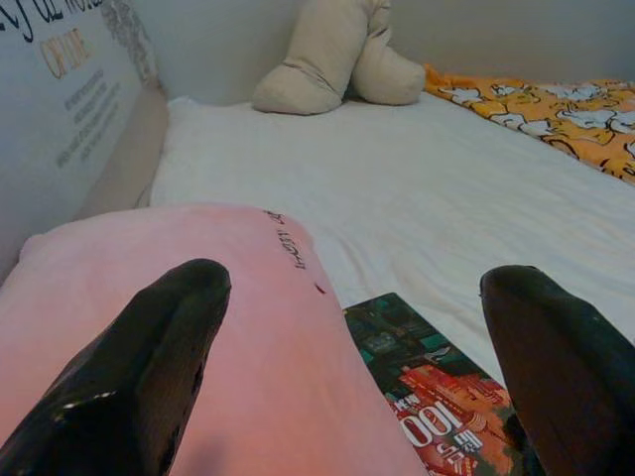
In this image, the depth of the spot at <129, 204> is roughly 57.9 cm.
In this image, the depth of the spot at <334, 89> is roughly 108.0 cm.
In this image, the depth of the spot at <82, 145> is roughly 50.6 cm.
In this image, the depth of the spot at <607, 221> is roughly 60.3 cm.
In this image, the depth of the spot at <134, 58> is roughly 90.6 cm.
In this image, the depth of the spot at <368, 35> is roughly 108.5 cm.
